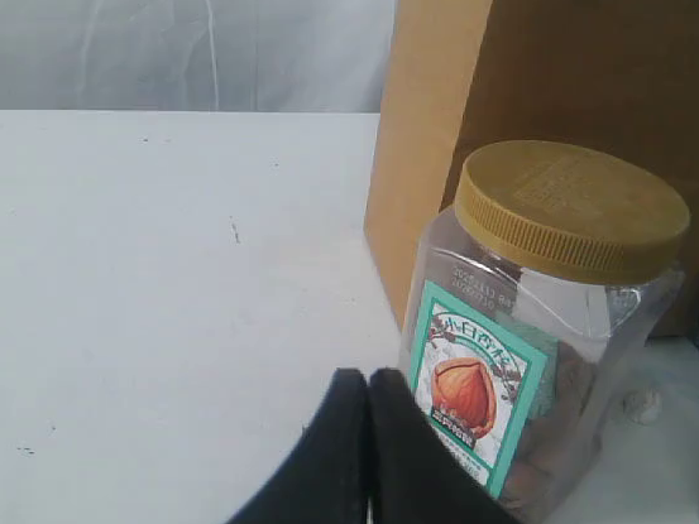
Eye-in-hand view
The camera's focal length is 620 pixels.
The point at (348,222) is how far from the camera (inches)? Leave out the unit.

21.0

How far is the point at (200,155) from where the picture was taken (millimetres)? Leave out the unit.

612

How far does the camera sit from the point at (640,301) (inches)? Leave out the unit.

9.5

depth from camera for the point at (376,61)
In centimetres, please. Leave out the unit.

79.2

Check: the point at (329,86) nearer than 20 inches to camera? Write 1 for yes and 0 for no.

0

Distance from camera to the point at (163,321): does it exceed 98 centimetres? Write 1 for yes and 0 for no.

0

